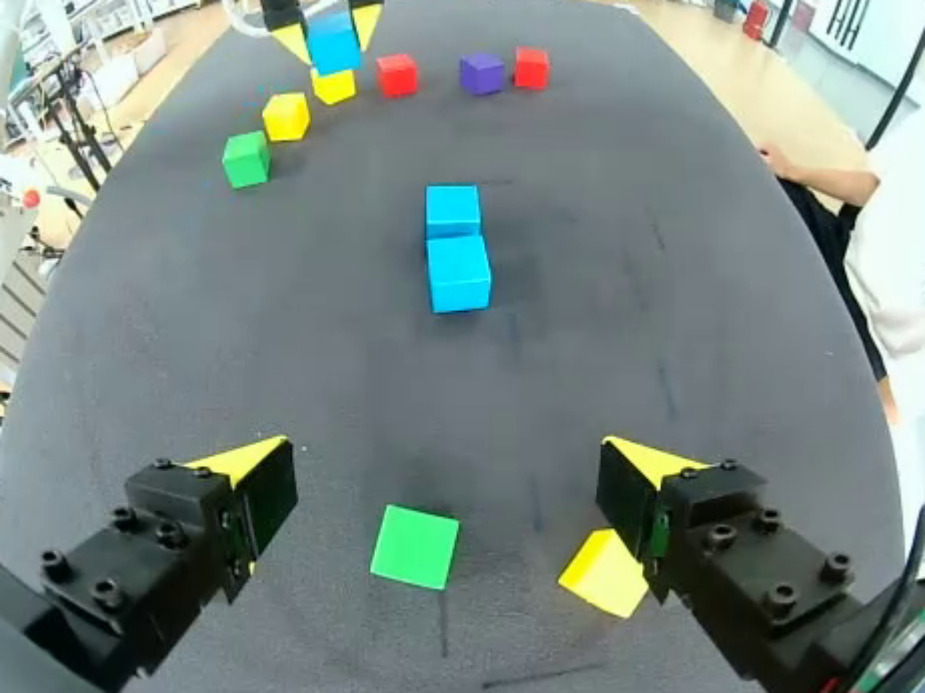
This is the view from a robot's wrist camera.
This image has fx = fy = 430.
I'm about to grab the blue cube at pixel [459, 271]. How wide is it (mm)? 31 millimetres.
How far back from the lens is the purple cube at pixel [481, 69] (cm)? 34.0 centimetres.
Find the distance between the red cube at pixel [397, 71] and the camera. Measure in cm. 34.2 centimetres.
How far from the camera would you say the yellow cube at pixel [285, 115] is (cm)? 30.4 centimetres.
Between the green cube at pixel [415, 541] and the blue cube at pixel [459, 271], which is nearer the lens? The green cube.
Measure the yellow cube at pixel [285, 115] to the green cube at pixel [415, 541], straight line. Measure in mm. 318 millimetres.
